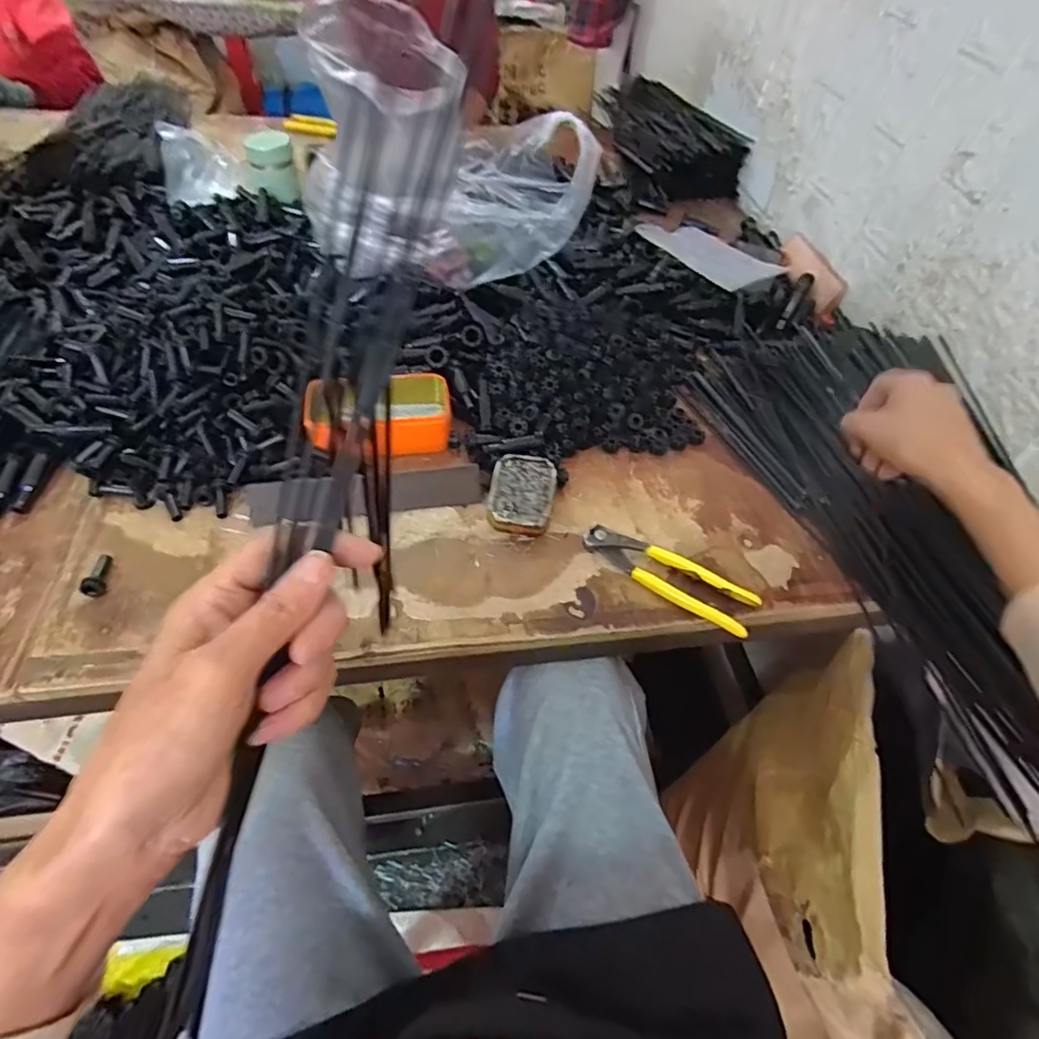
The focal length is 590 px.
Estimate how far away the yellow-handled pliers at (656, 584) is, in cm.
54.4
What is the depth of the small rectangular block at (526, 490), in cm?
58.9
